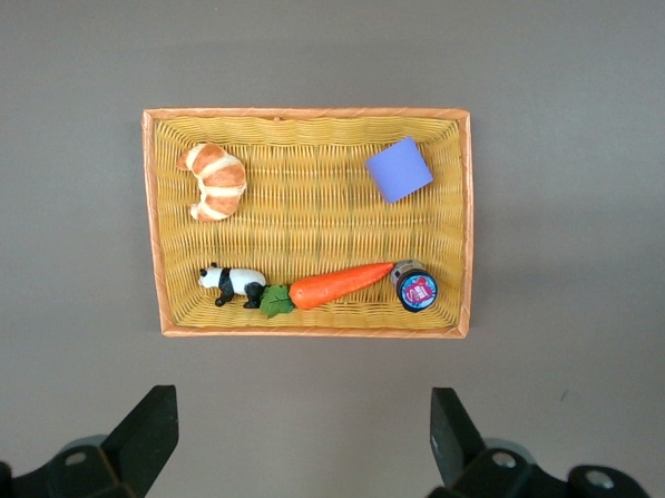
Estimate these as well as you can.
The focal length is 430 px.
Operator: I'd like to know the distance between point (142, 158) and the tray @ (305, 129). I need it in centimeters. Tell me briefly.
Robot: About 23.0 cm, straight-line.
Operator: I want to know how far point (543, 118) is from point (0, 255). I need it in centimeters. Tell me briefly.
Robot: Just about 76.9 cm.
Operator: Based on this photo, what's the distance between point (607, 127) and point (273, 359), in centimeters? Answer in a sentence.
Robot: I'd say 55.7 cm.
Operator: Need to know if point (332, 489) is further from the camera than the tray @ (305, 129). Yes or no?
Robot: yes
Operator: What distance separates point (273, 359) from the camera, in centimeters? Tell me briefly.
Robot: Estimated at 61.7 cm.
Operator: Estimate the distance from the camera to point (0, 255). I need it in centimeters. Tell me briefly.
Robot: Somewhere near 59.9 cm.
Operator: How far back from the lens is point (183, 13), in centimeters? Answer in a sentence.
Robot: I'd say 55.8 cm.
